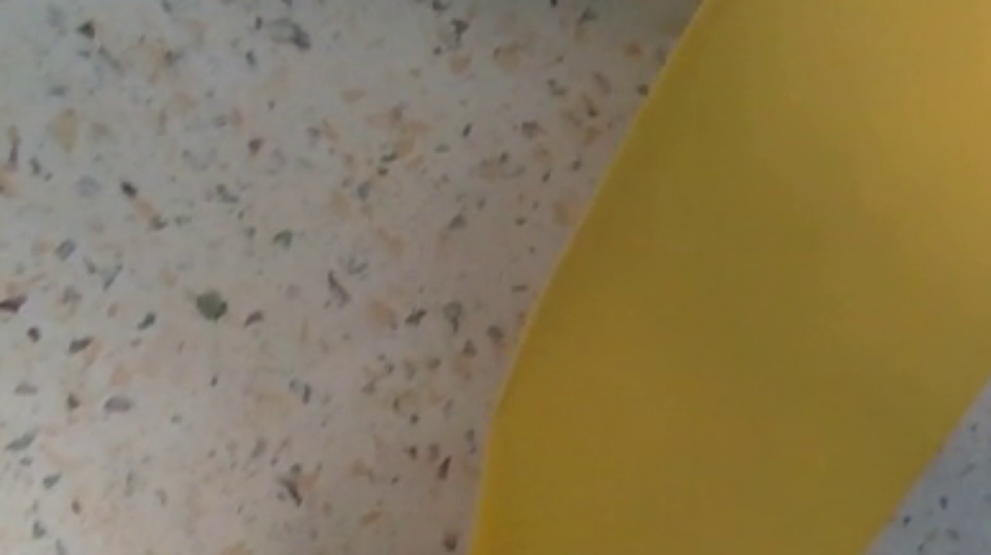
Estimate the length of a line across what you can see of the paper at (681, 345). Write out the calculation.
Real size ≈ 5.9 cm
Edge pixels: (565, 264), (898, 497)
Size in the image = sqrt((898 - 565)^2 + (497 - 264)^2) = 406 px
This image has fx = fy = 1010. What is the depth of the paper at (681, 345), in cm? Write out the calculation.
Depth = focal length * real size / size in the image = 1010 * 5.9 / 406 = 14.7 cm
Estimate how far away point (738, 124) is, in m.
0.14
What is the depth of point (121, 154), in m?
0.12
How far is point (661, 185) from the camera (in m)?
0.14
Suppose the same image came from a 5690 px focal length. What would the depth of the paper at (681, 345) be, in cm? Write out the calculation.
Depth = focal length * real size / size in the image = 5690 * 5.9 / 406 = 82.7 cm
